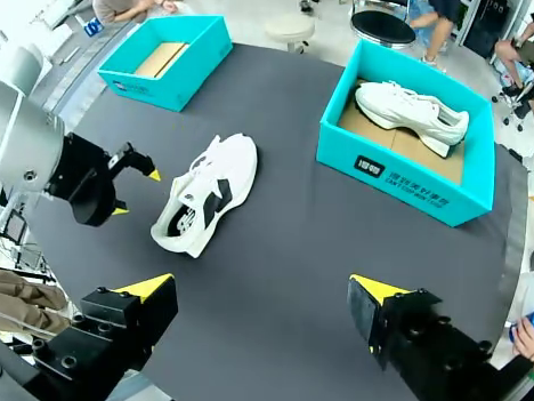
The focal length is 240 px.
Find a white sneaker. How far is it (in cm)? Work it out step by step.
Location: (216, 185)
Edges: (185, 175), (228, 211)
Apparent size = √((228 - 185)² + (211 - 175)²) = 56 px
Real size ≈ 11.4 cm
Distance = focal length × real size / apparent size = 240 × 11.4 / 56 = 48.9 cm
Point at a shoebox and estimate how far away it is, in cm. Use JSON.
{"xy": [452, 187], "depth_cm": 32.1}
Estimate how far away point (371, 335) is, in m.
0.09
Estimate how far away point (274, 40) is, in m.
1.25
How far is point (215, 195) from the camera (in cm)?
45.5
